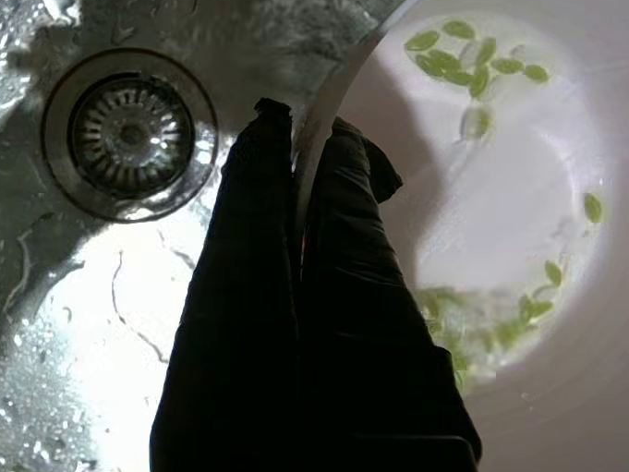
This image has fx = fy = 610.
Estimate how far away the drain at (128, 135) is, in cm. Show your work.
Real size ≈ 11.2 cm
Edge pixels: (42, 135), (215, 135)
Size in pixels = 215 − 42 = 173 px
Depth = focal length × real size ÷ size in pixels = 610 × 11.2 ÷ 173 = 39.5 cm
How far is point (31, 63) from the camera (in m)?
0.379
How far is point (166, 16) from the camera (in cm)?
39.3
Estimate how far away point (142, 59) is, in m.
0.394
